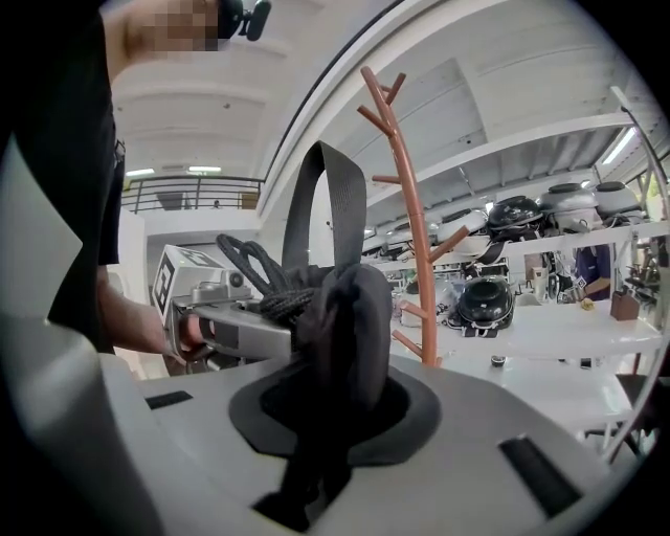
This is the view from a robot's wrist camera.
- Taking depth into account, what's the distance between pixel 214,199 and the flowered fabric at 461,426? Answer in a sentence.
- I don't see a flowered fabric.
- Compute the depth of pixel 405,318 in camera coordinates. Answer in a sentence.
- The estimated depth of pixel 405,318 from the camera is 0.946 m.
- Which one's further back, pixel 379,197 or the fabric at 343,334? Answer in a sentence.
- In this photo, of pixel 379,197 and the fabric at 343,334, the more distant one is pixel 379,197.
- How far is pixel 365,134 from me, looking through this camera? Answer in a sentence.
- The distance from the camera to pixel 365,134 comes out to 1.510 m.
